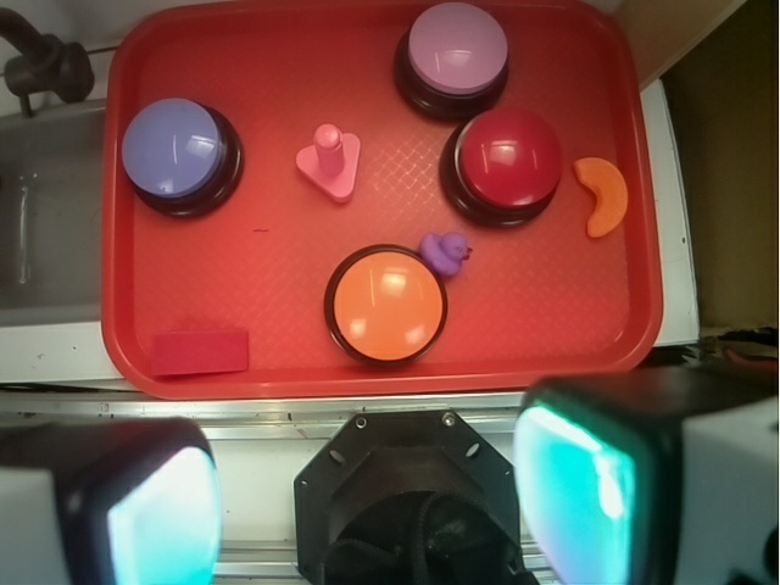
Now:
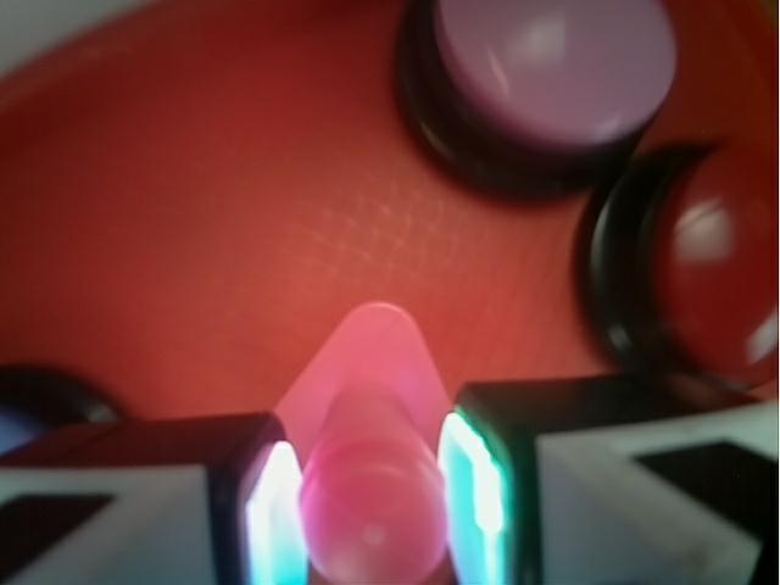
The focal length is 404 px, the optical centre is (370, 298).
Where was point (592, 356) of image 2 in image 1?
[453, 194]
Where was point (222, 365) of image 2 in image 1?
[291, 136]
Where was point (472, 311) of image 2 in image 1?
[405, 153]
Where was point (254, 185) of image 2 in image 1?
[333, 70]
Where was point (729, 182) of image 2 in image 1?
[532, 123]
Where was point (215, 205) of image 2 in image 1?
[314, 72]
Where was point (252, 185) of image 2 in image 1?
[332, 70]
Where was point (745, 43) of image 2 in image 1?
[607, 82]
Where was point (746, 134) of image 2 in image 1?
[581, 125]
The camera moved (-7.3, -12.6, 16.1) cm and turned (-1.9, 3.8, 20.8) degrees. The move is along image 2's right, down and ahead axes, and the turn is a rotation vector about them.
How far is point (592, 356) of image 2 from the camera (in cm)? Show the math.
Match in image 1: (453, 194)
Lens distortion: small
Without the rotation = (453, 194) rotated by (1.9, -3.8, -20.8) degrees = (382, 163)
Shift in x = 382 - 592 = -210 px
Pixels from centre = 382 - 370 = 12 px
Depth = (focal length * move right - pixels from centre * move ahead) / shift = (404 * (-7.3) - 12 * 16.1) / (-210) = (-2949.2 - 193.2) / (-210) = -3142.4 / (-210) = 15.0 cm
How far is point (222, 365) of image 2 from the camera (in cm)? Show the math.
Match in image 1: (291, 136)
Lens distortion: small
Without the rotation = (291, 136) rotated by (1.9, -3.8, -20.8) degrees = (205, 162)
Shift in y = 162 - 365 = -203 px
Pixels from centre = 162 - 298 = -136 px
Depth = (focal length * move down - pixels from centre * move ahead) / shift = (404 * (-12.6) - (-136) * 16.1) / (-203) = (-5090.4 - (-2189.6)) / (-203) = -2900.8 / (-203) = 14.3 cm
